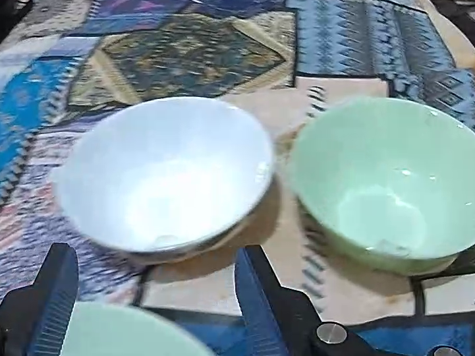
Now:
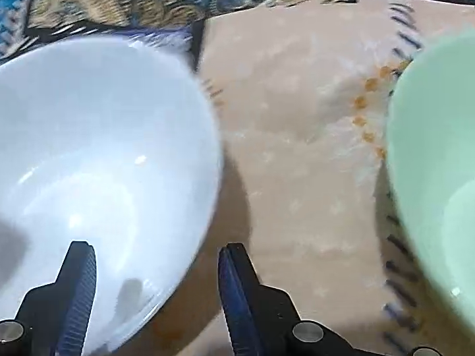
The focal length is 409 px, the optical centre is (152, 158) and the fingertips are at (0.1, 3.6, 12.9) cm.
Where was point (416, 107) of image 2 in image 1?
[313, 146]
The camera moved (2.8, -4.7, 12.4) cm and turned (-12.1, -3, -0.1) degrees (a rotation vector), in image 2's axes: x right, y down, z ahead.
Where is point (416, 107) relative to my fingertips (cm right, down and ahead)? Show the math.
Match in image 1: (313, 146)
Lens distortion: too large to triangulate
Depth by eye ≈ 11.9 cm
Right of the camera ≈ 9.1 cm
Down from the camera ≈ -1.8 cm
From the fingertips = (right, down, depth) − fingertips = (9.1, -1.8, 11.9) − (0.1, 3.6, 12.9) = (9.0, -5.4, -1.0) cm
Would closing now pinch that exact spot? no
